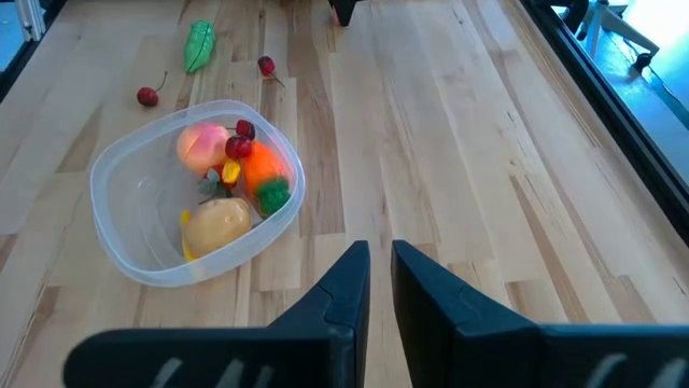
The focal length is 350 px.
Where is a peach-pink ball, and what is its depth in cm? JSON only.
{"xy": [205, 136], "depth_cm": 33.4}
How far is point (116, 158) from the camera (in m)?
0.32
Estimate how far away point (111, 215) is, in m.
0.32
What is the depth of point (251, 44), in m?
0.50
